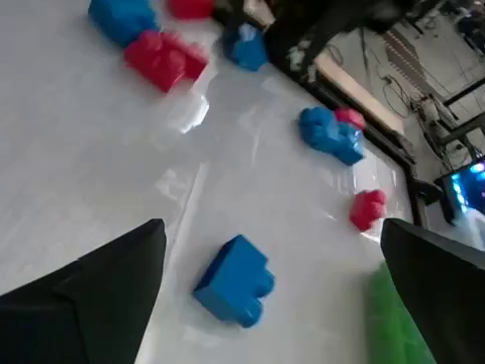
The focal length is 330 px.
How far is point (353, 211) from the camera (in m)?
0.488
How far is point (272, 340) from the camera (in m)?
0.313
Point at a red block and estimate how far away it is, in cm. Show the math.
Location: (368, 207)
Edge pixels: (351, 222), (383, 192)
Size in pixels = √((383 - 351)² + (222 - 192)²) = 44 px
True size ≈ 6.5 cm
Distance = focal length × true size / size in pixels = 330 × 6.5 / 44 = 48.8 cm
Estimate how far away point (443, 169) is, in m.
3.113
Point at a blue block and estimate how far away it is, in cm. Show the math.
Location: (237, 281)
Edge pixels: (216, 317), (261, 254)
Size in pixels = √((261 - 216)² + (317 - 254)²) = 77 px
True size ≈ 7.0 cm
Distance = focal length × true size / size in pixels = 330 × 7.0 / 77 = 30.0 cm
